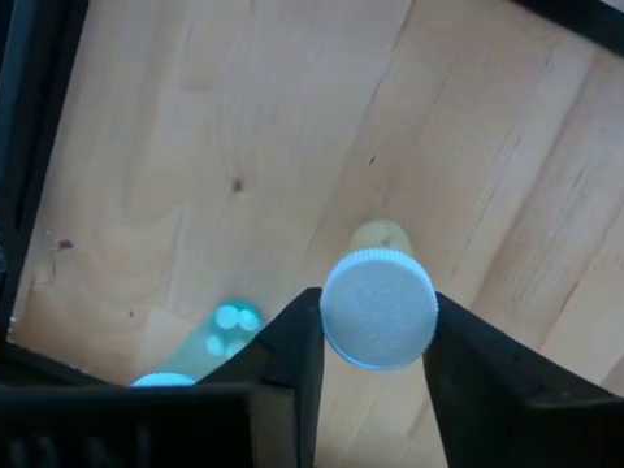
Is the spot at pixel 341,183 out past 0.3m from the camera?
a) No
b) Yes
a
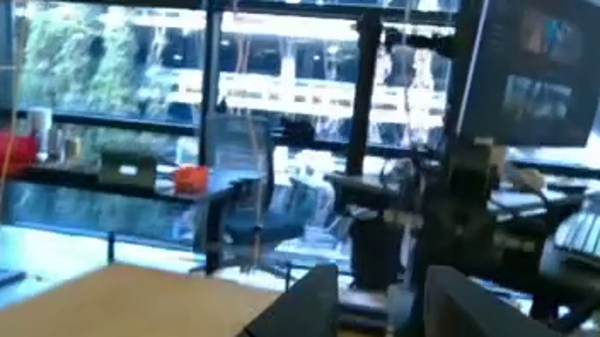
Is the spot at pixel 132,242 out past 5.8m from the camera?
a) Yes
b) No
b
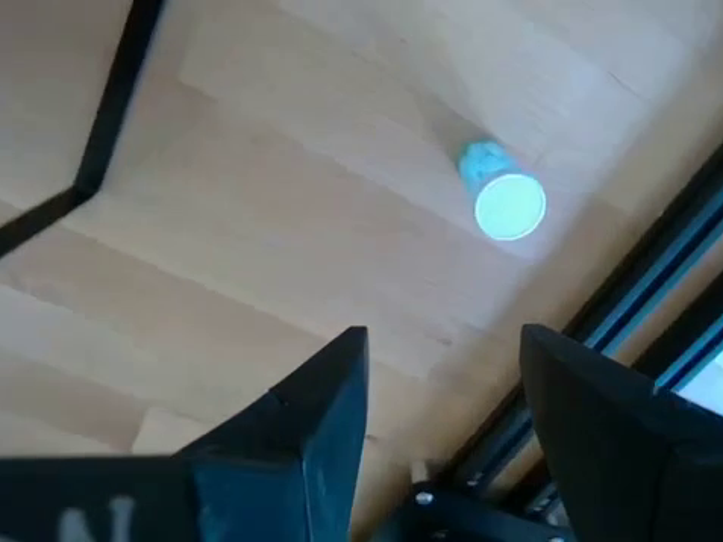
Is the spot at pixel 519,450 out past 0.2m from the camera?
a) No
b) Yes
b
